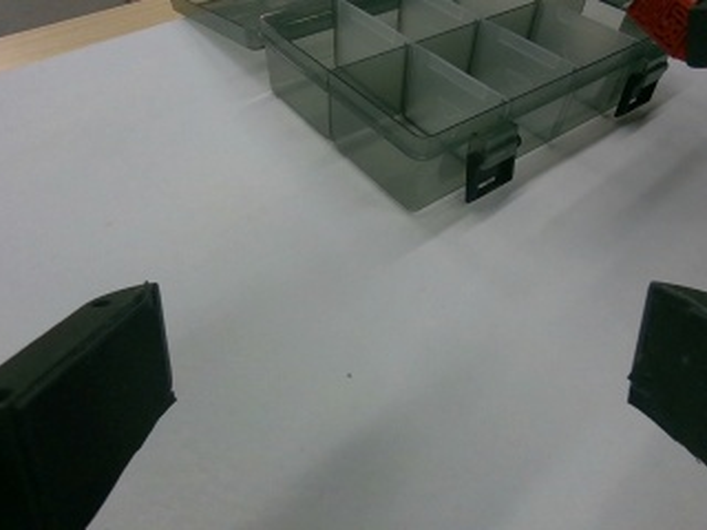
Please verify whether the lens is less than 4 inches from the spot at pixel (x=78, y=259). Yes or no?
no
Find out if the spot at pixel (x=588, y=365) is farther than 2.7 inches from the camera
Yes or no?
yes
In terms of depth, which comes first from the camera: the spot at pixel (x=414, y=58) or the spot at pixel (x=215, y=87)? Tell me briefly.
Should be the spot at pixel (x=414, y=58).
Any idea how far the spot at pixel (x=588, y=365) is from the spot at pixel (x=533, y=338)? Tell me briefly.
0.8 inches
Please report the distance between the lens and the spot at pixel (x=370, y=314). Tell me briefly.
7.2 inches.
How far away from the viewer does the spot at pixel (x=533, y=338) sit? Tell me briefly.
It's roughly 7.0 inches from the lens.
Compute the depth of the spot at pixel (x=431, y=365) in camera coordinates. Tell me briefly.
It's 6.7 inches away.
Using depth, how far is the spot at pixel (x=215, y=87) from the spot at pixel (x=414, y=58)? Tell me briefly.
Close to 4.8 inches.
